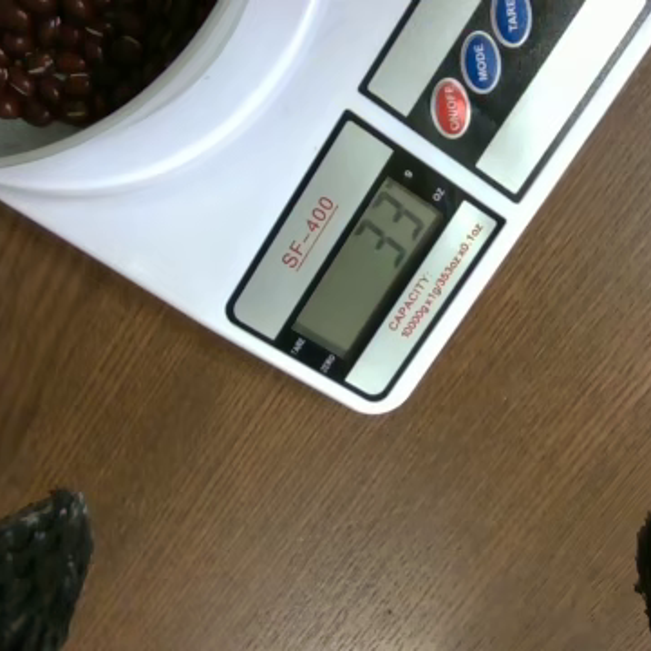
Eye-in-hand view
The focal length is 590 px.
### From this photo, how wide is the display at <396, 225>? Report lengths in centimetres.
Approximately 1.9 centimetres

